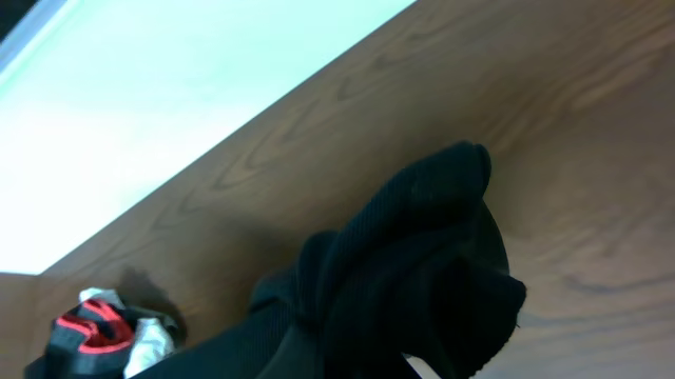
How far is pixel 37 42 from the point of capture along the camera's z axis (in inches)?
19.65

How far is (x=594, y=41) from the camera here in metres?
0.476

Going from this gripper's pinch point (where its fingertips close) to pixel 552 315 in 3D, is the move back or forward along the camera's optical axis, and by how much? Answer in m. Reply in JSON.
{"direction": "forward", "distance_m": 0.311}

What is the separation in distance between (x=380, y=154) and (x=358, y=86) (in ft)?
0.506

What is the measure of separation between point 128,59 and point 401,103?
0.464m

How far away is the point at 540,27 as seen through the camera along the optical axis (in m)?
0.518

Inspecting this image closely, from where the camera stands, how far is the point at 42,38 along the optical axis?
0.496m

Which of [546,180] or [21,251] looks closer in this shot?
[546,180]

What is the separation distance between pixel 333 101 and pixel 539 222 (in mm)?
411

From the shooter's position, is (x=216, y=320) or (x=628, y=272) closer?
(x=628, y=272)

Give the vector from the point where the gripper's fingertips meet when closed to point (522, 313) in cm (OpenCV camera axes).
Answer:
(23.3, 12.0, 32.5)

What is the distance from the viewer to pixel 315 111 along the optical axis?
26.93 inches

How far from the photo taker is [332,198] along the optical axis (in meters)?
0.603

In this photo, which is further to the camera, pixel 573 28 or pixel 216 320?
pixel 216 320

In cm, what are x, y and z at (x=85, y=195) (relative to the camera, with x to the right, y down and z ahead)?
(-58.6, 1.7, 80.0)

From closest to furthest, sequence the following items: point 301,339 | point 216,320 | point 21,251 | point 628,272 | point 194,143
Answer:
point 301,339
point 628,272
point 216,320
point 194,143
point 21,251

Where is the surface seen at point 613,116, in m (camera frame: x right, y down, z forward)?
(0.361, -0.093, 0.438)

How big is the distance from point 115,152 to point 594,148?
84.6cm

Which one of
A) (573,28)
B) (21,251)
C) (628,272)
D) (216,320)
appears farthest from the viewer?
(21,251)

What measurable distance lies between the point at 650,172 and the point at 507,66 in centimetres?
23.4

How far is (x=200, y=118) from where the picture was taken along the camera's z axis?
28.19 inches

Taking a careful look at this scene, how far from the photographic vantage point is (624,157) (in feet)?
1.376

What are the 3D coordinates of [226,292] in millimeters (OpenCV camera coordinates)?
(-207, 200, 652)

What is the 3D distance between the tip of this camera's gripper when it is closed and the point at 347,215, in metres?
0.485

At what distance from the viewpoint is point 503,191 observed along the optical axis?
474 mm

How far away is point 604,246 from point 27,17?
2.728 ft

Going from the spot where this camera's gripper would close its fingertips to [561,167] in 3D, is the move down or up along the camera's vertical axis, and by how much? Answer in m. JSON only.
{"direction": "up", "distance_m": 0.061}
